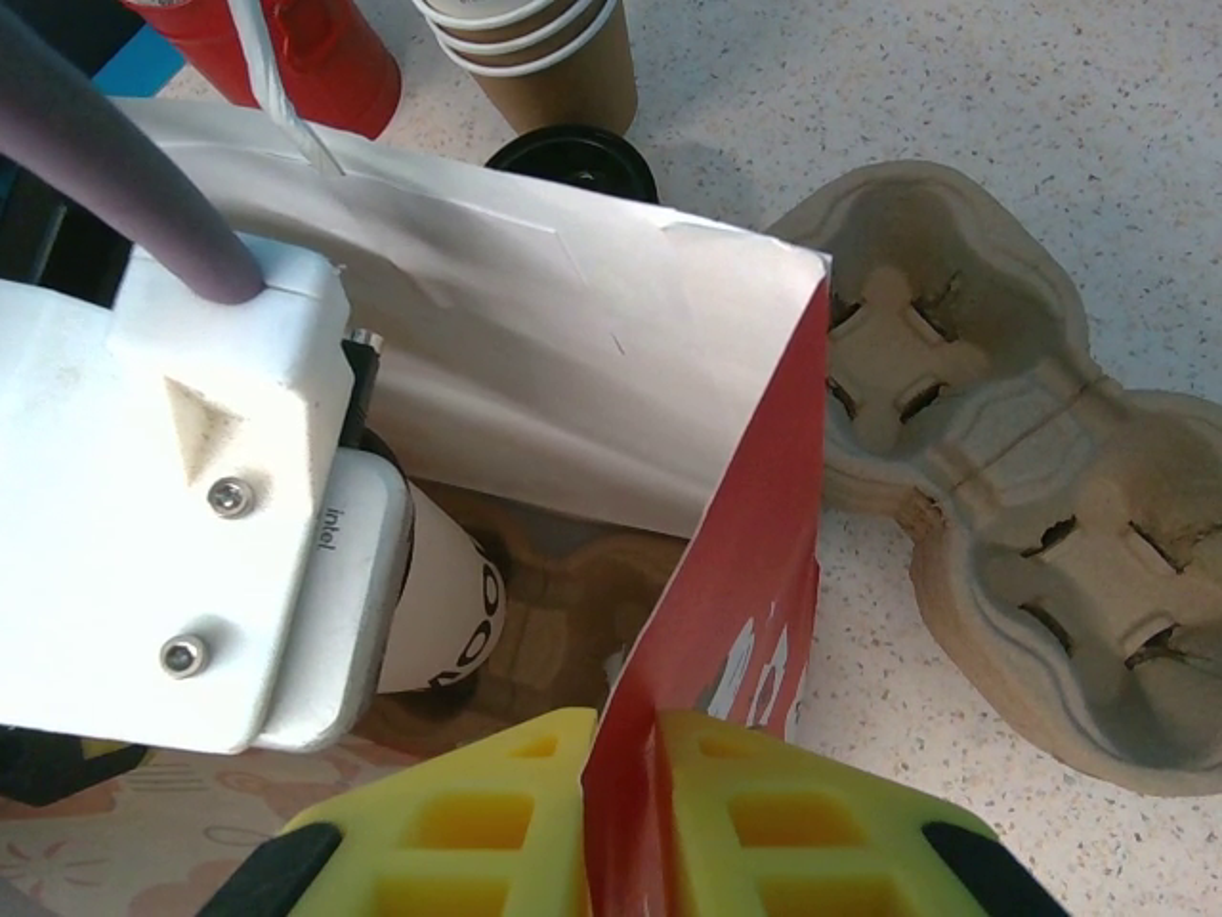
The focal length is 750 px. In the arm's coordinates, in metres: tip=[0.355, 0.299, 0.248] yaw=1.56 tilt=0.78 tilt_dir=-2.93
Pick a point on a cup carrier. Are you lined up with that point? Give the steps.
Cup carrier: pixel (993, 518)
Where the gripper would land, going straight down: (624, 743)
Gap right in the picture ≈ 0.085 m
Gap up in the picture ≈ 0.057 m
Picture right, in the arm's axes = (cos(yaw), sin(yaw)) = (cos(1.56), sin(1.56)) = (0.011, 1.000)
Picture up, in the arm's axes = (-sin(yaw), cos(yaw)) = (-1.000, 0.011)
Move = gap right × picture right + gap up × picture up = 0.085 × (0.011, 1.000) + 0.057 × (-1.000, 0.011) = (-0.056, 0.086) m
Goal = tip + move = (0.355, 0.299) + (-0.056, 0.086) = (0.299, 0.385) m
Distance to move = √((-0.056)² + 0.086²) = 0.103 m
Lined up (within 0.02 m)? 0.103 ≥ 0.02, so no
